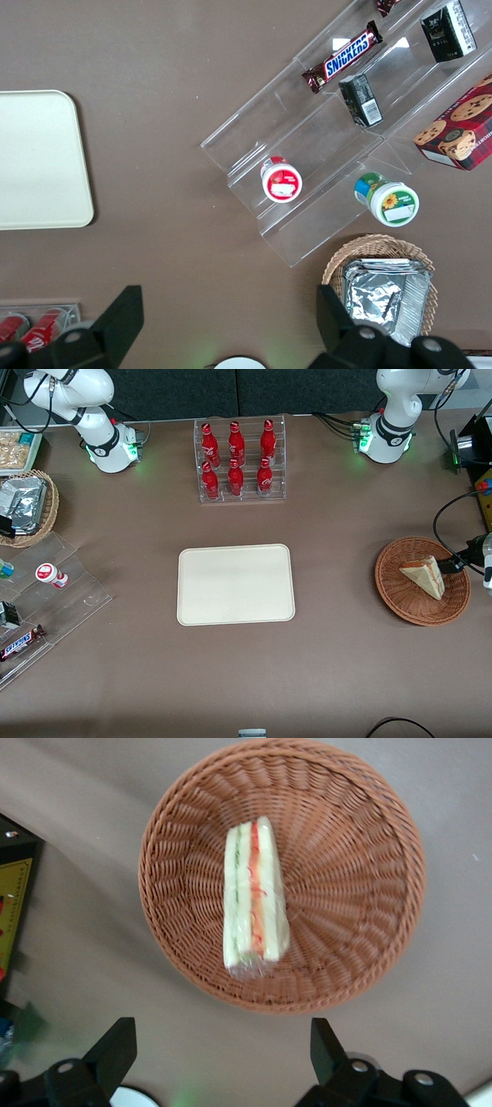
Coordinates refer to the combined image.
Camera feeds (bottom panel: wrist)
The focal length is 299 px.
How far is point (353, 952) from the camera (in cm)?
35.0
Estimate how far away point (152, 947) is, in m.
0.43
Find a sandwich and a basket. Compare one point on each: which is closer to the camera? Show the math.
Sandwich: at (253, 896), depth: about 27.3 cm
Basket: at (368, 892), depth: about 33.0 cm
Comparison: 27.3 < 33.0
Answer: sandwich
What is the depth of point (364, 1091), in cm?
9.1
